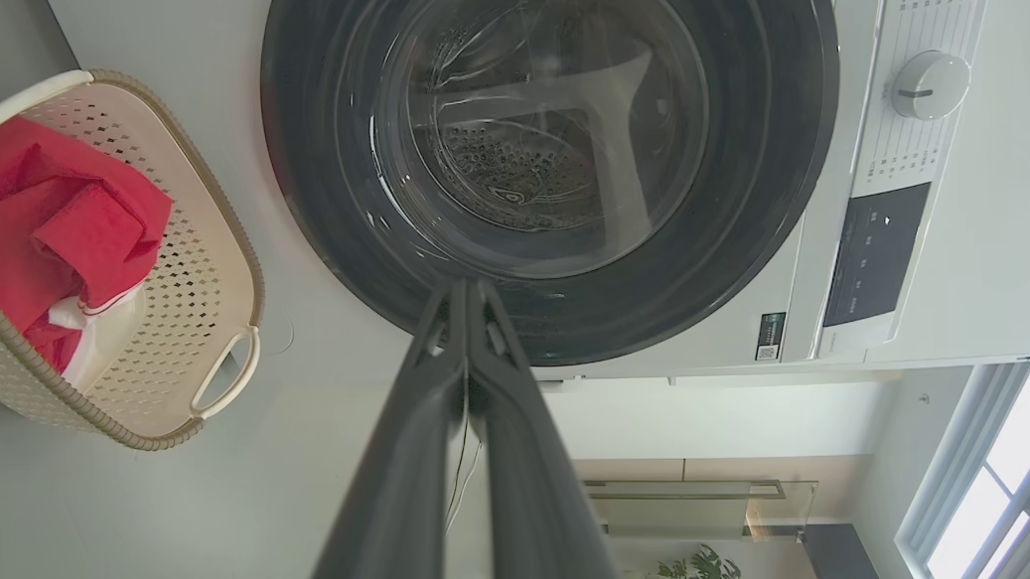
If this image loads line by line from the top down, which of the black panel seen at [876, 253] or the dial seen at [929, 83] appears on screen first?
[1] the dial
[2] the black panel
[1] the dial
If this image were displayed normally, would the dial seen at [929, 83] show up on the right or left half?
[1] left
[2] right
[2] right
